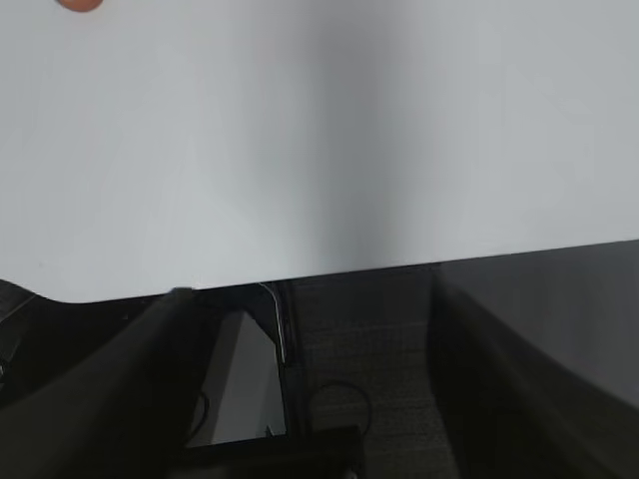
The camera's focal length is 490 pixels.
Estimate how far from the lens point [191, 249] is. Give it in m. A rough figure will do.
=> Maybe 0.30 m.
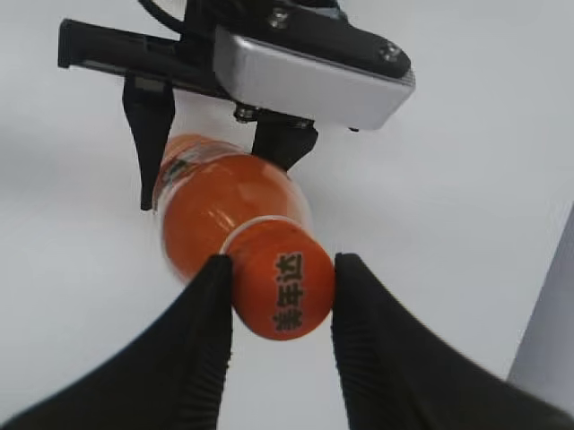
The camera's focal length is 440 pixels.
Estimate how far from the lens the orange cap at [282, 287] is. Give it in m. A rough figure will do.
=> Maybe 0.11 m.
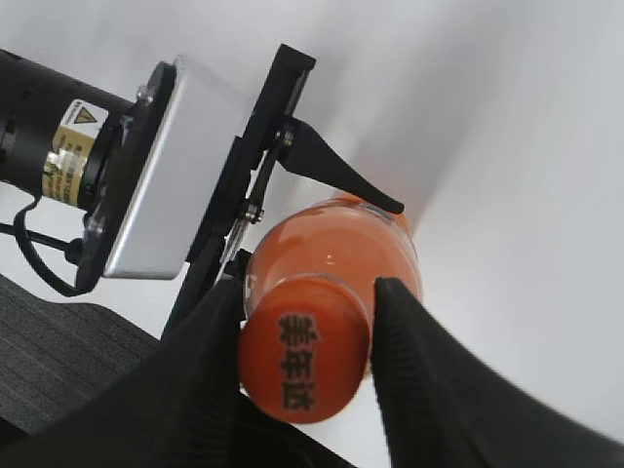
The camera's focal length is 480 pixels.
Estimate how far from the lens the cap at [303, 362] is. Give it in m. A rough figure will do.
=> Maybe 0.10 m.
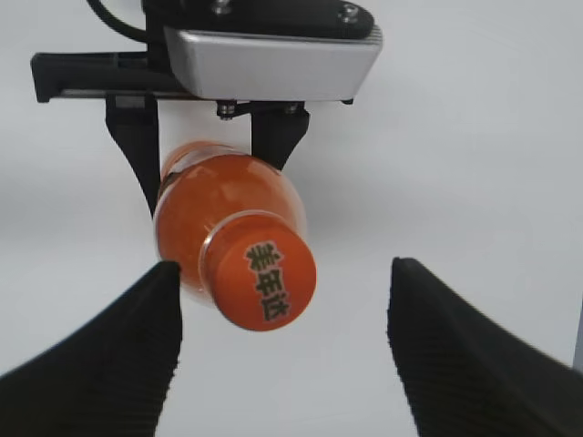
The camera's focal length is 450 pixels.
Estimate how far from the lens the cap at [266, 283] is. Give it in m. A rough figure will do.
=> Maybe 0.12 m.
